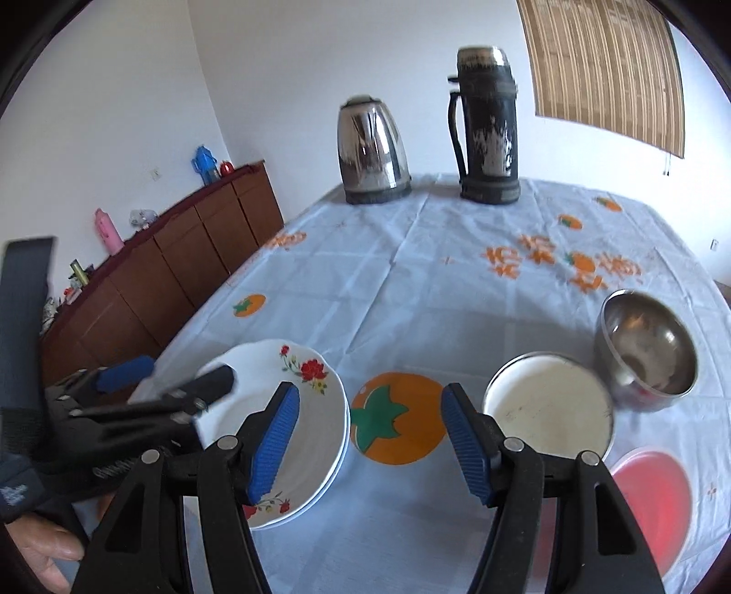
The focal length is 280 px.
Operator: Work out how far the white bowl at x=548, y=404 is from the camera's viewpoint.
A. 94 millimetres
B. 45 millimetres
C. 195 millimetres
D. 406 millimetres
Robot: C
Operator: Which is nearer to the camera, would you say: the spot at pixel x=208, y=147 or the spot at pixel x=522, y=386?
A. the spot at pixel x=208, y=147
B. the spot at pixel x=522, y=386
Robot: B
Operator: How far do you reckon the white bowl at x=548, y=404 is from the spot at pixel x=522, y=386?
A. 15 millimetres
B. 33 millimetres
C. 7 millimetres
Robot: B
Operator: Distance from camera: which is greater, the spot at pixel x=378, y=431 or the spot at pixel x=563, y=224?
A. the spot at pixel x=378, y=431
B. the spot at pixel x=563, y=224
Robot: B
